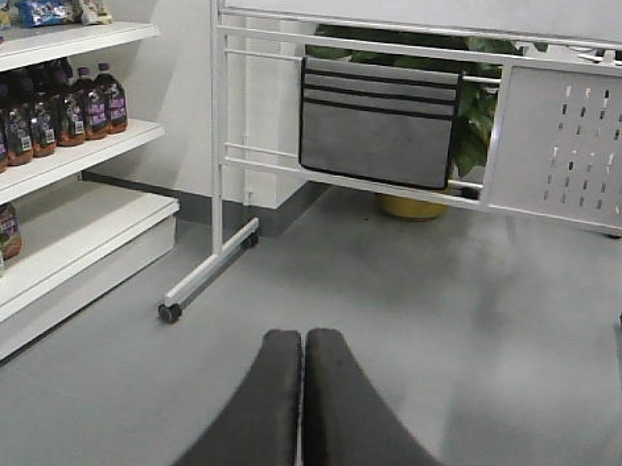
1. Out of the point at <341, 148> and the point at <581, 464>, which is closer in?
It's the point at <581, 464>.
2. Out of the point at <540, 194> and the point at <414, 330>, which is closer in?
It's the point at <540, 194>.
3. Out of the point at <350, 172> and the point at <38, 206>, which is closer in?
It's the point at <350, 172>.
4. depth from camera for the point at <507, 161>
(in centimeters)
Around 158cm.
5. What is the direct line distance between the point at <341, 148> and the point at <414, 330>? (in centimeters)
They're about 56cm apart.
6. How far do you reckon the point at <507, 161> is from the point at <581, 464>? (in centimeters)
Approximately 69cm.
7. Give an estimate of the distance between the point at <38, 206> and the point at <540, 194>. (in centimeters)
Around 148cm.
